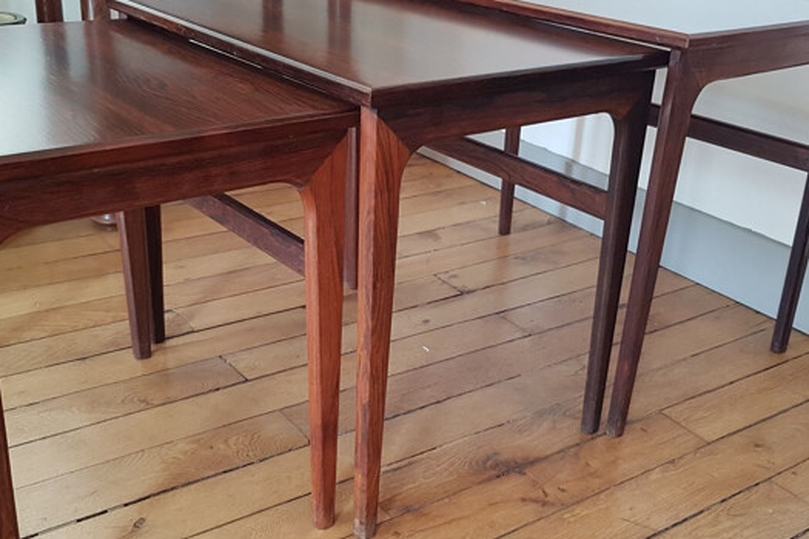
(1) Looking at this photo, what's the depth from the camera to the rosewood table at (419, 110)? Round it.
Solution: 5 feet.
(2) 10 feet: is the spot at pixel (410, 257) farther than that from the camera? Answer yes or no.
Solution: No.
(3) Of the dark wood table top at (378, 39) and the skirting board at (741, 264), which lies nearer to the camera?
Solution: The dark wood table top.
